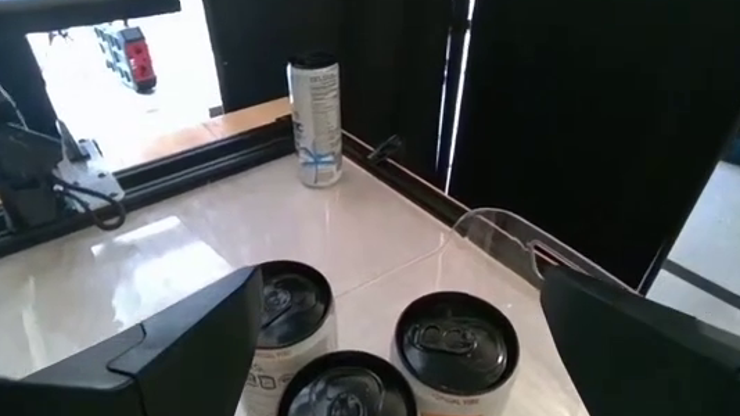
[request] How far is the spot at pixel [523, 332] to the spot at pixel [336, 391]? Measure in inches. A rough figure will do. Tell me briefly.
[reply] About 11 inches apart.
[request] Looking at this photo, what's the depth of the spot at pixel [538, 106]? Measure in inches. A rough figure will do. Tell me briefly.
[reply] 37 inches, roughly.
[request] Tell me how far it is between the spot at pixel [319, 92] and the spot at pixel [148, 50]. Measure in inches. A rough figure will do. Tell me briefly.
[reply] Around 117 inches, point to point.
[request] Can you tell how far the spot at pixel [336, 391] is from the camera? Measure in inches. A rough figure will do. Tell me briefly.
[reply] 7 inches or so.
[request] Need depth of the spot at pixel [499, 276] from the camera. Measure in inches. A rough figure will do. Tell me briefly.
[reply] Its depth is about 18 inches.
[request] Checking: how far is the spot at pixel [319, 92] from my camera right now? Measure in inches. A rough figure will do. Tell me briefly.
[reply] It's roughly 20 inches from the lens.
